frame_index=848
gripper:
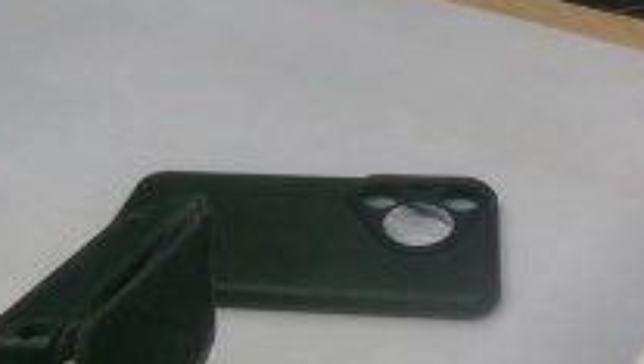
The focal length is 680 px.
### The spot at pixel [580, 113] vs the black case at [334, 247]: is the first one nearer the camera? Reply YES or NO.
NO

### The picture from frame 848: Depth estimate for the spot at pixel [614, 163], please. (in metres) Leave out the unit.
0.313

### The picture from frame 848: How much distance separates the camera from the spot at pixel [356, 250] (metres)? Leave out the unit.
0.268

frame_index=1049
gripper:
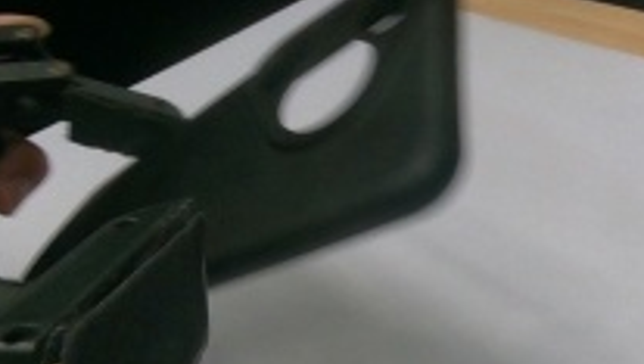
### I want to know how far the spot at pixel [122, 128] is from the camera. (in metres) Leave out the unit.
0.245

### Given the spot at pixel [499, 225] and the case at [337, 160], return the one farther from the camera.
spot at pixel [499, 225]

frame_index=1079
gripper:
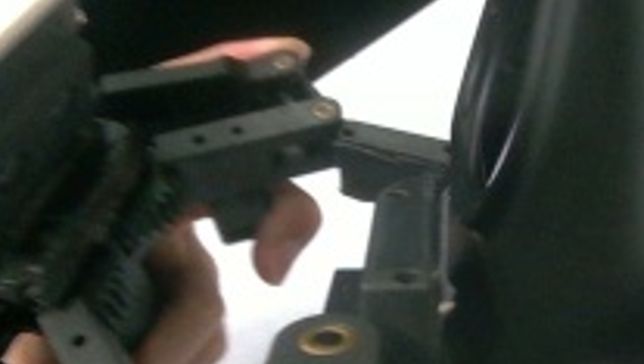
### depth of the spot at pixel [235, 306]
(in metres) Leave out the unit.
0.387

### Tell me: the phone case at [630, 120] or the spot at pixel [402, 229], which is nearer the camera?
phone case at [630, 120]

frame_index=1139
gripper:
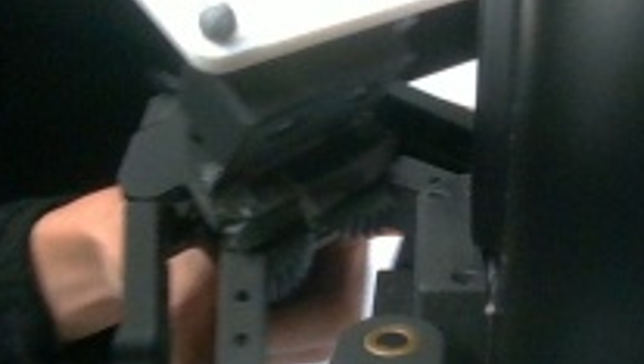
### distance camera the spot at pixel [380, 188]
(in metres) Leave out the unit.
0.177

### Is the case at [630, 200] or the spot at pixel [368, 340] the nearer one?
case at [630, 200]

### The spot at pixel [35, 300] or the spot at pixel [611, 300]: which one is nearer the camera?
spot at pixel [611, 300]

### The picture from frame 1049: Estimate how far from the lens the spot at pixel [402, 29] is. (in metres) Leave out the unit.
0.160

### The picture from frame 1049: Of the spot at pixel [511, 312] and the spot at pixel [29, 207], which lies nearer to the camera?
spot at pixel [511, 312]

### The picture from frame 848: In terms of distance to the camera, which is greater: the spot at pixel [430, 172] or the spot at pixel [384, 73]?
spot at pixel [384, 73]

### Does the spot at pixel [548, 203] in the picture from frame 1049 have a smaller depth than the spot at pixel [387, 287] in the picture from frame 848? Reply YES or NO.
NO

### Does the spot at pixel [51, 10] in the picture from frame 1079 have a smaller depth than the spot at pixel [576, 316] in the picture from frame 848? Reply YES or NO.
YES

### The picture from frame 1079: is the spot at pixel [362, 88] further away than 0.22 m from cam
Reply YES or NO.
YES

